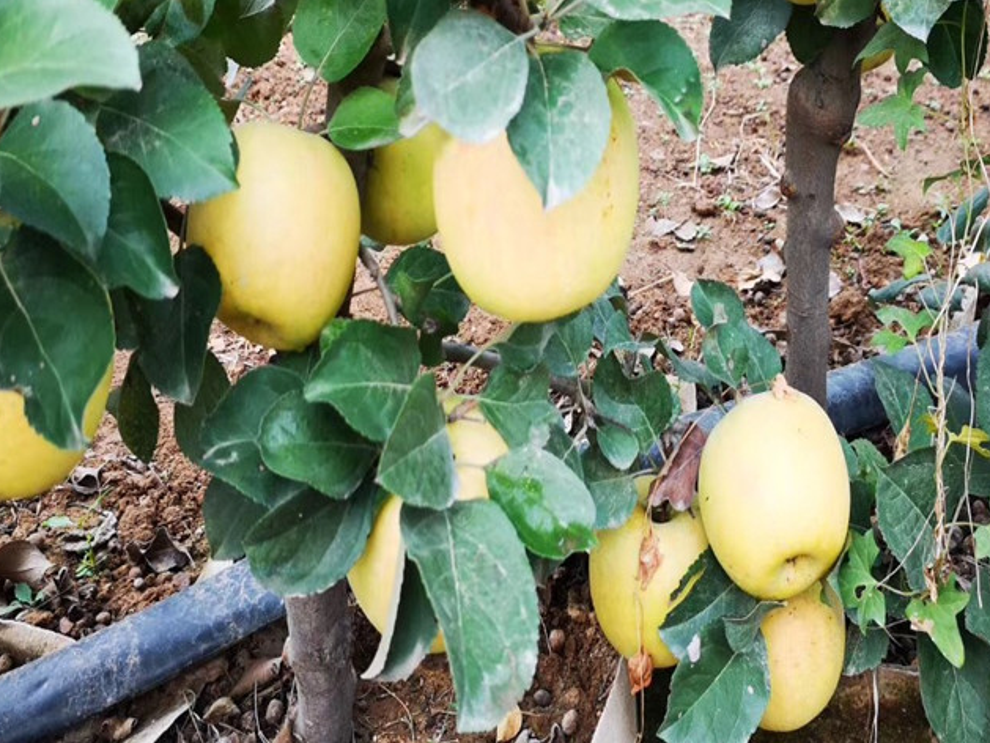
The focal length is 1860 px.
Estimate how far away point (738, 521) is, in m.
0.777
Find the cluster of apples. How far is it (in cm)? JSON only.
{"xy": [753, 547], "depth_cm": 77.5}
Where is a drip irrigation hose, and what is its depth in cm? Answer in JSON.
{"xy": [252, 606], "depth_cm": 97.8}
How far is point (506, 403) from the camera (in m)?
0.708
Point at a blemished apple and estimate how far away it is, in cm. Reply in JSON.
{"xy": [532, 235], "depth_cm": 62.6}
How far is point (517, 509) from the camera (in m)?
0.684
